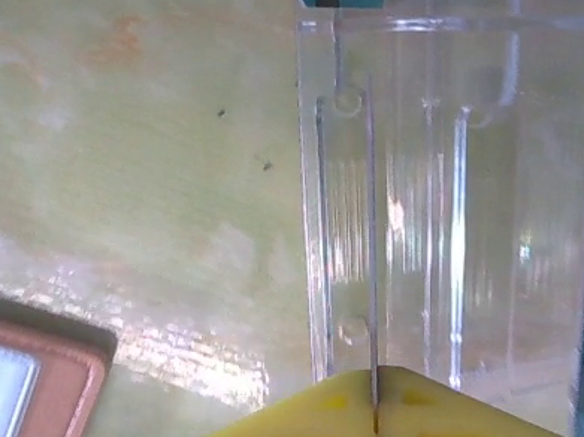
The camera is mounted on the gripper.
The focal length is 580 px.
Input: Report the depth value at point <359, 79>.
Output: 13.6 centimeters or so.
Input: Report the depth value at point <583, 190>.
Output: 13.6 centimeters or so.
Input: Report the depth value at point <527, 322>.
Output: 15.3 centimeters or so.
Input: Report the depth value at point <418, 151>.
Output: 14.0 centimeters or so.
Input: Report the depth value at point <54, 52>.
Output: 13.4 centimeters or so.
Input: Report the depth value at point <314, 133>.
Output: 14.2 centimeters or so.
